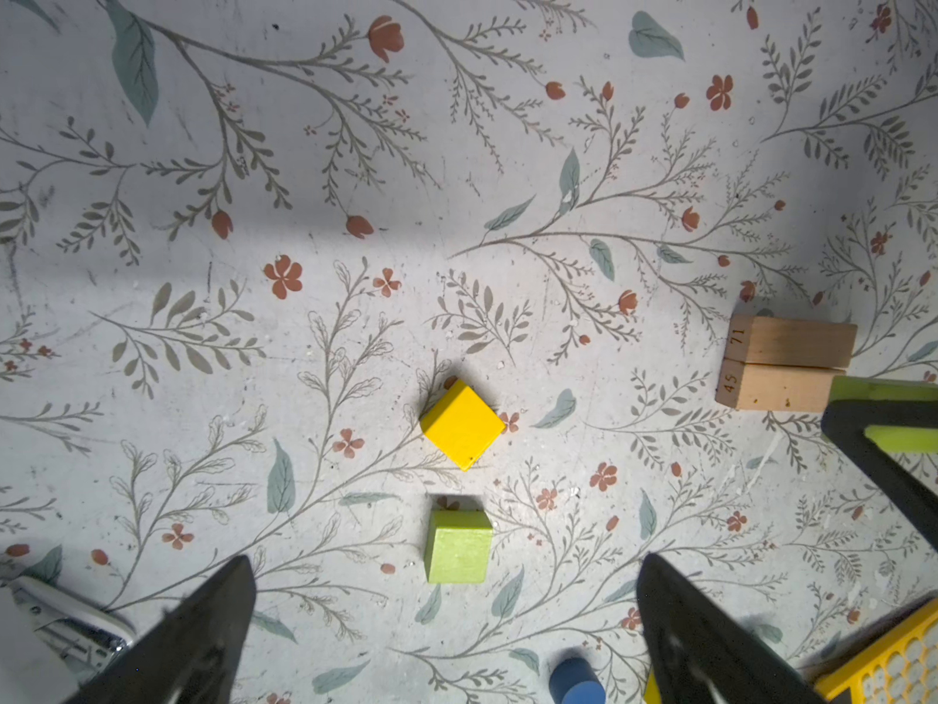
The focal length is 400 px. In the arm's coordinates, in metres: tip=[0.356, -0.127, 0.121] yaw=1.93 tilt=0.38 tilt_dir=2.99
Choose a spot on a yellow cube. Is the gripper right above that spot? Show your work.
Yellow cube: at (462, 426)
Going straight down, the gripper lands at: (399, 431)
Gap right in the picture ~ 0.030 m
Gap up in the picture ~ 0.005 m
Picture right, in the arm's axes = (cos(yaw), sin(yaw)) = (cos(1.93), sin(1.93)) = (-0.352, 0.936)
Picture up, in the arm's axes = (-sin(yaw), cos(yaw)) = (-0.936, -0.352)
Move = gap right * picture right + gap up * picture up = 0.030 * (-0.352, 0.936) + 0.005 * (-0.936, -0.352) = (-0.015, 0.026) m
Goal = tip + move = (0.356, -0.127) + (-0.015, 0.026) = (0.341, -0.101) m
Length of the move = sqrt((-0.015)**2 + 0.026**2) = 0.030 m
Lined up (within 0.02 m)? 0.030 >= 0.02, so no
